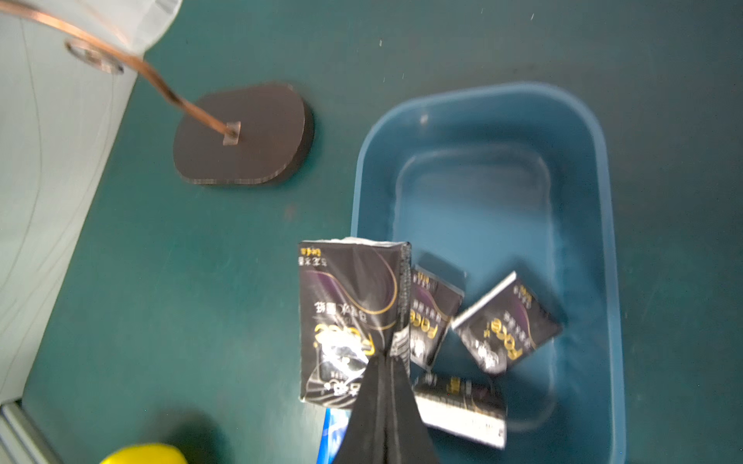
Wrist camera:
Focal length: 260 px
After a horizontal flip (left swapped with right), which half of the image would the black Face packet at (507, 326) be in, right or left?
left
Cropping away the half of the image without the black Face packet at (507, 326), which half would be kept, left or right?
right
